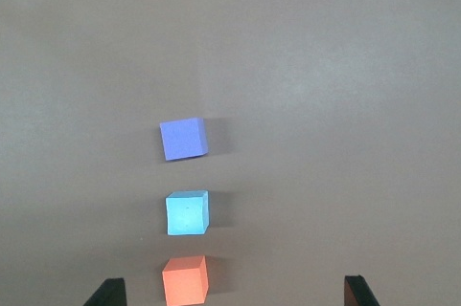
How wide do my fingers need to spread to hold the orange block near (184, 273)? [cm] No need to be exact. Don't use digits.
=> Seven centimetres
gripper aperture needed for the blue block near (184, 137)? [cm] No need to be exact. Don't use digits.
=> Seven centimetres
